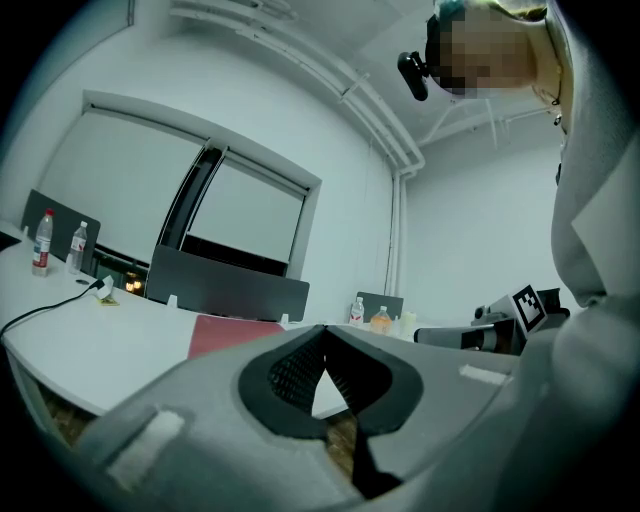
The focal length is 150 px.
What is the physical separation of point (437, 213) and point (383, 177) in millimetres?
793

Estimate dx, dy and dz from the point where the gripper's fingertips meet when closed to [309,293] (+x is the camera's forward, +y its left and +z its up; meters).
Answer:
(0.837, 0.076, -0.202)

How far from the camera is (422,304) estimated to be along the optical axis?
55.70 inches

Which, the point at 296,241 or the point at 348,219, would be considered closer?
the point at 296,241

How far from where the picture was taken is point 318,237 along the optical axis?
1.018 meters

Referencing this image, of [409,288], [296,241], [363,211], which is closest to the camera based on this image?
[296,241]

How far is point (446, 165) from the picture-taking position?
1.496m

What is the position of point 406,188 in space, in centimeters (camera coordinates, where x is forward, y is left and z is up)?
(191.8, -125.1, 94.8)

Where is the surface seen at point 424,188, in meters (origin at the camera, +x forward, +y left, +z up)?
(1.705, -1.404, 0.880)

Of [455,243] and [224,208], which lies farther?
[455,243]

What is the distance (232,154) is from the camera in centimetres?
83.0

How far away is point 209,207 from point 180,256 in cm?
41.1

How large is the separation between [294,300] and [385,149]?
6.467 ft

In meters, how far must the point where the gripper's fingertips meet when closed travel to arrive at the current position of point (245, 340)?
0.506

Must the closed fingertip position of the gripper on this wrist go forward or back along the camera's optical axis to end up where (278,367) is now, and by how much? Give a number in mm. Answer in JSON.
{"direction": "back", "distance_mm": 53}

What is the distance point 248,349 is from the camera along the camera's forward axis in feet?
0.210

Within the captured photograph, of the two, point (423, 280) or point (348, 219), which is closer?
point (348, 219)

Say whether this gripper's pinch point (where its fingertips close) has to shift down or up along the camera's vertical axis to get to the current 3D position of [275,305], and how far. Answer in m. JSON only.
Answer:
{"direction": "down", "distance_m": 0.215}

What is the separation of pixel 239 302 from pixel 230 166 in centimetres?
87.7

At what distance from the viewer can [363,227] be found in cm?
134.3

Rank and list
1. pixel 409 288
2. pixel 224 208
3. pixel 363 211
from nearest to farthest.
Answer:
pixel 224 208, pixel 363 211, pixel 409 288

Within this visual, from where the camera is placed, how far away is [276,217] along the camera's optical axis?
3.434 feet

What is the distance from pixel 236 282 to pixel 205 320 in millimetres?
214

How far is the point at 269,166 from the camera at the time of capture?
97.8cm

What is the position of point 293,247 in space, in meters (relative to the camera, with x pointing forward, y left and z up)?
(1.113, 0.199, 0.046)

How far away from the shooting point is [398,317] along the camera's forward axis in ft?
4.706

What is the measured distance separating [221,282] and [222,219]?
43.9cm
